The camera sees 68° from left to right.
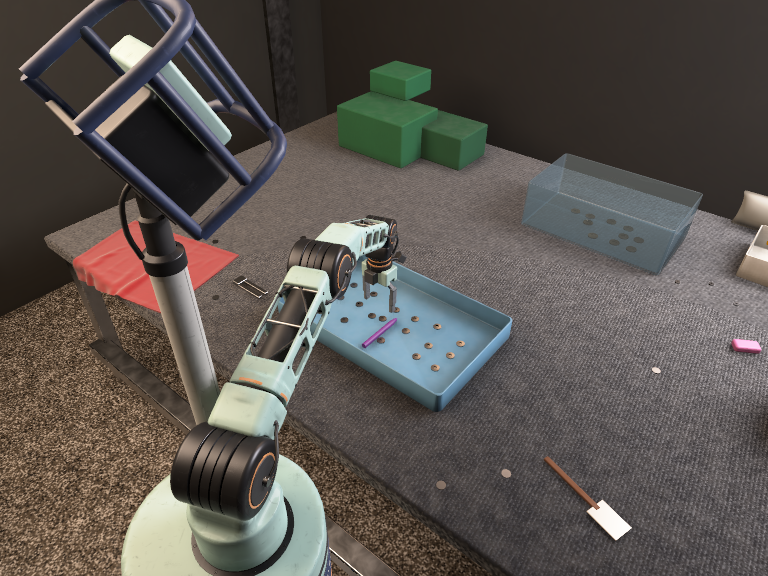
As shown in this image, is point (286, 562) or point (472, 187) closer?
point (286, 562)

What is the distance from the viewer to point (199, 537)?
876mm

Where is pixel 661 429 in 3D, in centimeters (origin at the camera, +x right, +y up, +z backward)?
(69.3, -35.3, -141.5)

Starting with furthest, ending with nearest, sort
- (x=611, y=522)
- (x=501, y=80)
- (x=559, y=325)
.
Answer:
(x=501, y=80) → (x=559, y=325) → (x=611, y=522)

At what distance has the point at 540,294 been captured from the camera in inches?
72.15

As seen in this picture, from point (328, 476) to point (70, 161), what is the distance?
2027mm

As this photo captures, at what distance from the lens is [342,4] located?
357.1 cm

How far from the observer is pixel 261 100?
3.617m

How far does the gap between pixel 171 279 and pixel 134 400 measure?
74.99 inches

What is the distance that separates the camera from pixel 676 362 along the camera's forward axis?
5.239 ft

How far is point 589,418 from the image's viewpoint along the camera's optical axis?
4.729 feet

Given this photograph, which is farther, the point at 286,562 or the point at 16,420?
the point at 16,420

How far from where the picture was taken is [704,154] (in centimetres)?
266.1

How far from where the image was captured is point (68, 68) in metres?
2.653

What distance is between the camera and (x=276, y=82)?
11.864ft

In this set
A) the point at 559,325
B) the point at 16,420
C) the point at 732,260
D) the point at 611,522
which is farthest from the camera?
the point at 16,420

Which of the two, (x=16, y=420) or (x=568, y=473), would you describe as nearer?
(x=568, y=473)

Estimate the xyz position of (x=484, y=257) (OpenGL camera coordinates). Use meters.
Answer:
(0.353, 0.107, -1.993)

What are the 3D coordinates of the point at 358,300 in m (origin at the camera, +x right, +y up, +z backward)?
(-0.081, -0.040, -1.793)

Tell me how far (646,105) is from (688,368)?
163.6cm

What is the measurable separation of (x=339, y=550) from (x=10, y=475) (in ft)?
4.496

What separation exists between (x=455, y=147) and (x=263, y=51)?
5.556 ft

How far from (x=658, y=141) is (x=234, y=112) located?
2553mm
